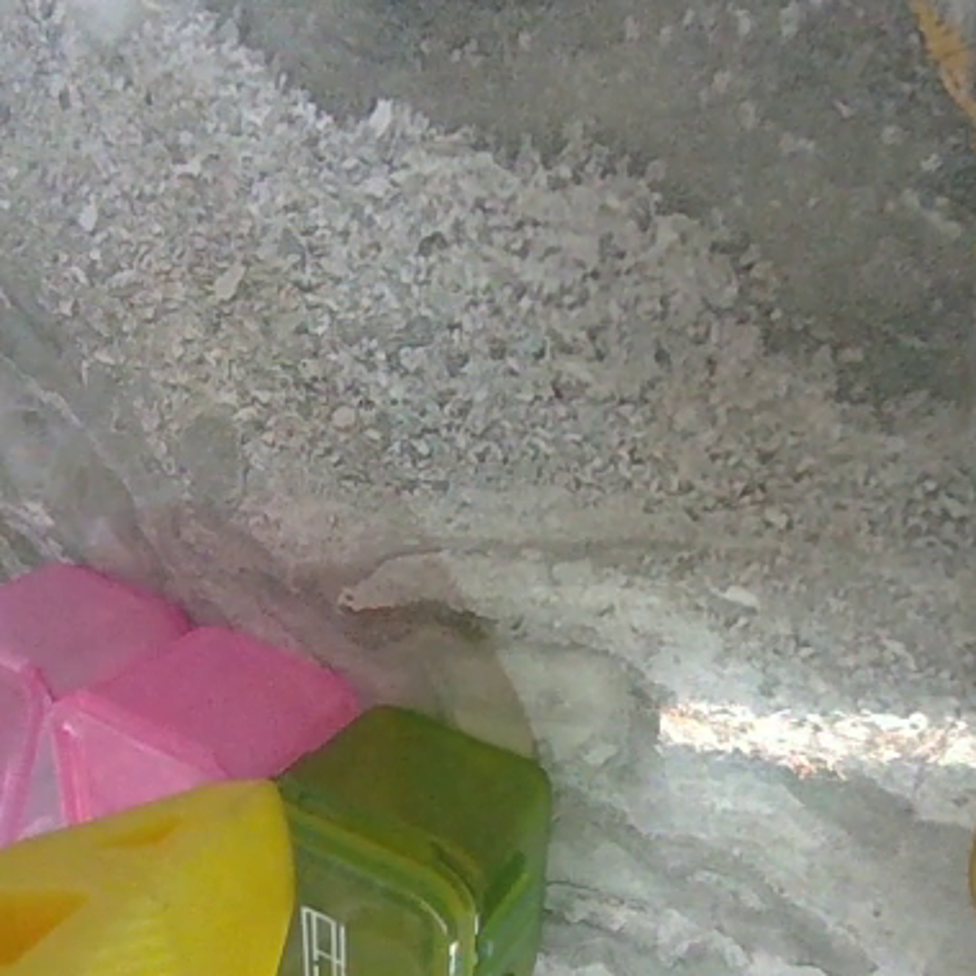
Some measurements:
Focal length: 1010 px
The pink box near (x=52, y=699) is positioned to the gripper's left.
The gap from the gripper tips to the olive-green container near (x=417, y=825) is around 23 mm.
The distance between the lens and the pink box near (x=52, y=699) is 114 mm.
